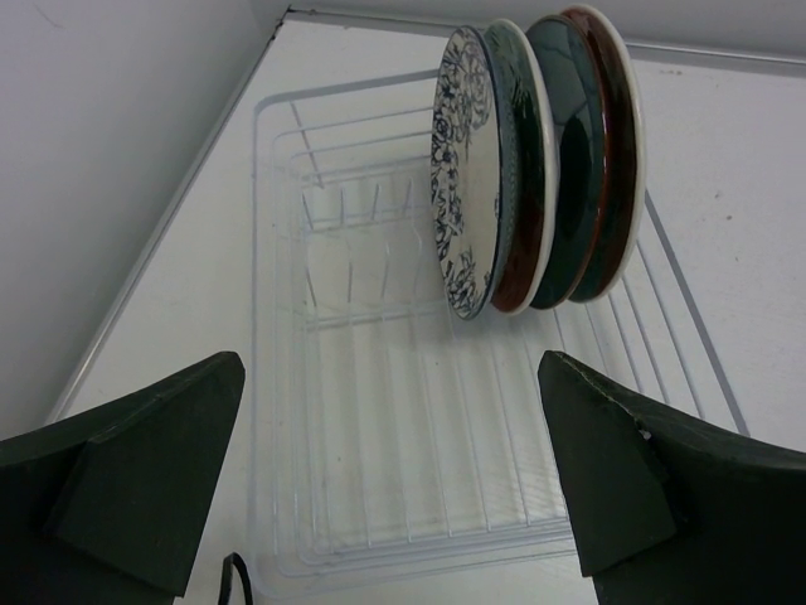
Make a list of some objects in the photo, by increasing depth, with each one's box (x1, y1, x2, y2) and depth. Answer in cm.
- dark green plate: [526, 15, 608, 309]; 29.1 cm
- brown plate: [563, 6, 645, 302]; 29.9 cm
- white floral plate: [431, 26, 520, 320]; 35.8 cm
- white wire dish rack: [248, 72, 747, 597]; 41.4 cm

